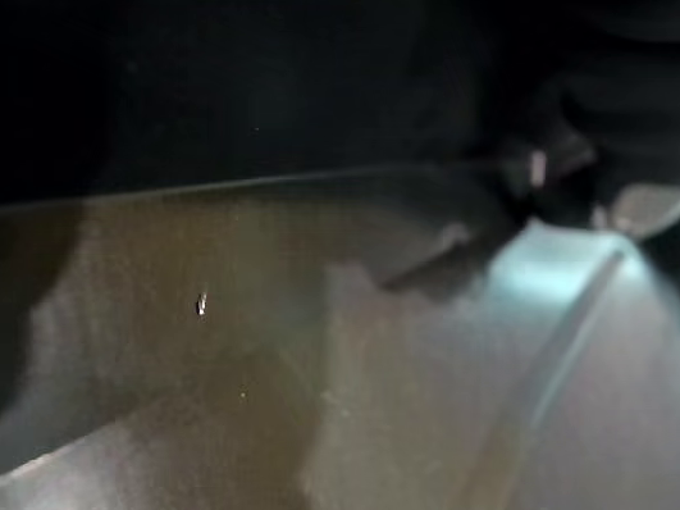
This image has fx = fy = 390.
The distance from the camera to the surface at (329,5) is 5 inches.
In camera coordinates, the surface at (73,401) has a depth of 3 inches.
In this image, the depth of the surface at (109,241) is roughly 4 inches.
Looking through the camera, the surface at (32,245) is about 3 inches away.
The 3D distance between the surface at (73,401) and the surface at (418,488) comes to 4 inches.
